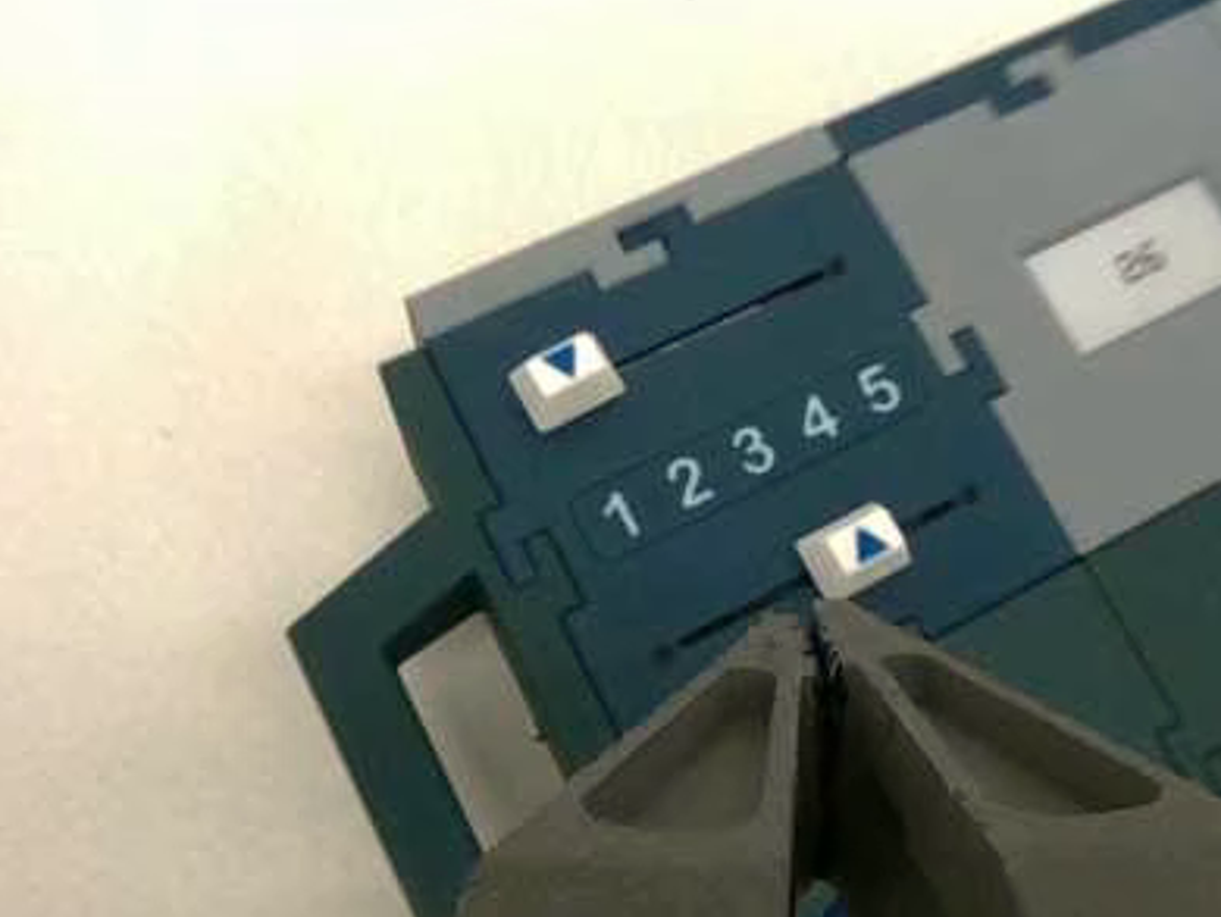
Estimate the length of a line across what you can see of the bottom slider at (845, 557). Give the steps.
True span ~ 2.0 cm
Edges: (808, 576), (901, 530)
Span in the image = sqrt((901 - 808)**2 + (576 - 530)**2) = 104 px
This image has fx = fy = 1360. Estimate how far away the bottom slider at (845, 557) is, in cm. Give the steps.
Distance from the camera = focal length * true span / span in the image = 1360 * 2.0 / 104 = 26.2 cm
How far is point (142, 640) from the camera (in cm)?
33.8
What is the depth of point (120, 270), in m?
0.365
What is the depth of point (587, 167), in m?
0.389
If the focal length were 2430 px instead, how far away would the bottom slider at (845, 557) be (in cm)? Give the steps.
Distance from the camera = focal length * true span / span in the image = 2430 * 2.0 / 104 = 46.7 cm
